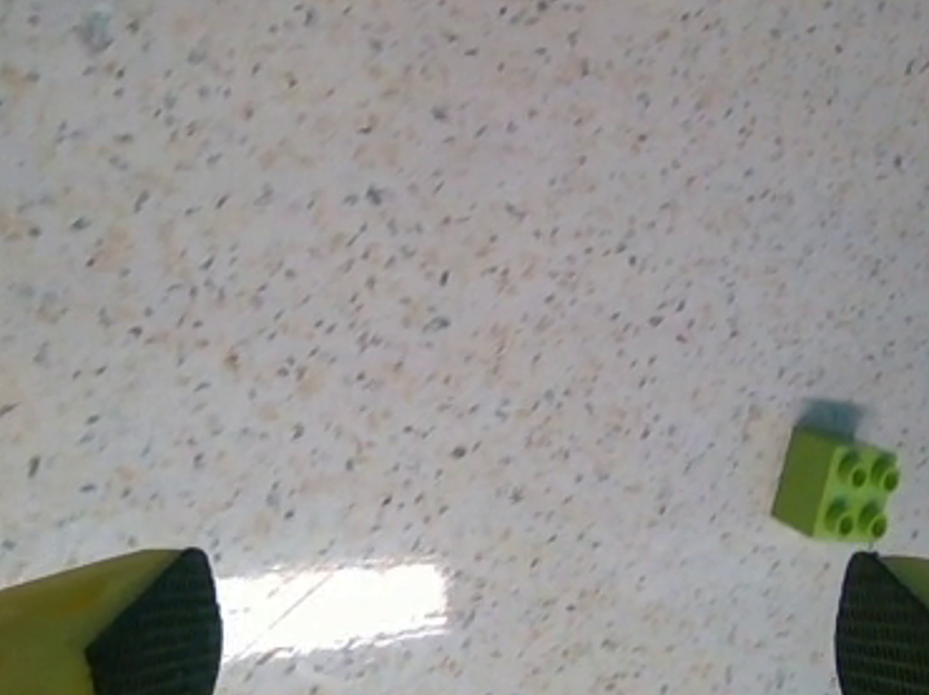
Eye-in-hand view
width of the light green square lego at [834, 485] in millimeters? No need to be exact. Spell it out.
Thirty-seven millimetres
